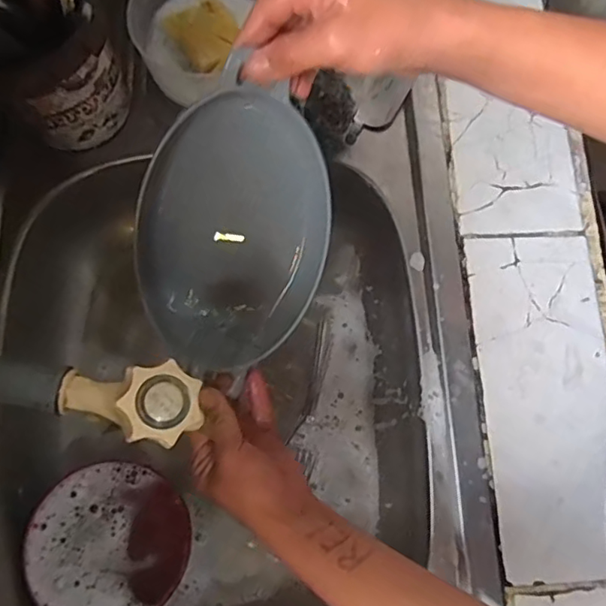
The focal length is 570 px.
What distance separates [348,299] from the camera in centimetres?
62.9

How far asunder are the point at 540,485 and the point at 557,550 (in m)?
0.052

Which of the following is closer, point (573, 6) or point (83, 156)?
point (83, 156)

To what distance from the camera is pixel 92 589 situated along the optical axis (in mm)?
495

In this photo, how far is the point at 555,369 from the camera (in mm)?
493

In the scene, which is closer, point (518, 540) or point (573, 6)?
point (518, 540)

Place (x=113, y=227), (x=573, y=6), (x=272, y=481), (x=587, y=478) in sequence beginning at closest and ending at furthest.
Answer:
(x=272, y=481)
(x=587, y=478)
(x=113, y=227)
(x=573, y=6)

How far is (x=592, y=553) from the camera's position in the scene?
45.1cm

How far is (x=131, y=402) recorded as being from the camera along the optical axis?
1.021 ft

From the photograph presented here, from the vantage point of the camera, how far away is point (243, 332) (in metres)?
0.472

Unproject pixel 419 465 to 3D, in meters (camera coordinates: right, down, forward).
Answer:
(0.104, 0.144, 0.499)

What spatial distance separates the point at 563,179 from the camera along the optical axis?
0.539 metres

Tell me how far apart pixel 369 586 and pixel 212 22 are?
0.523 meters

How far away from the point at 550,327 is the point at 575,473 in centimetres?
12.7

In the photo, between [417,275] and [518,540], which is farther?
[417,275]

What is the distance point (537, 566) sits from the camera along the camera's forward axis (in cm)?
45.0

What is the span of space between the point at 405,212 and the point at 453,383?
16.7cm

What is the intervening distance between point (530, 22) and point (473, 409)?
30.1 centimetres

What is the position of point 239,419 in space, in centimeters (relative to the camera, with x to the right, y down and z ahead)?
(-5.1, 9.5, 46.3)

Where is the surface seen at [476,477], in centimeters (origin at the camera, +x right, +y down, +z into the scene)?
(14.5, 14.6, 46.7)

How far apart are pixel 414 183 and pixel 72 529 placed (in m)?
0.445

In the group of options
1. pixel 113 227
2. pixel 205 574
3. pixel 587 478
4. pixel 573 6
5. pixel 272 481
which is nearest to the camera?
pixel 272 481

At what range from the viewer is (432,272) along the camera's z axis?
0.518 meters
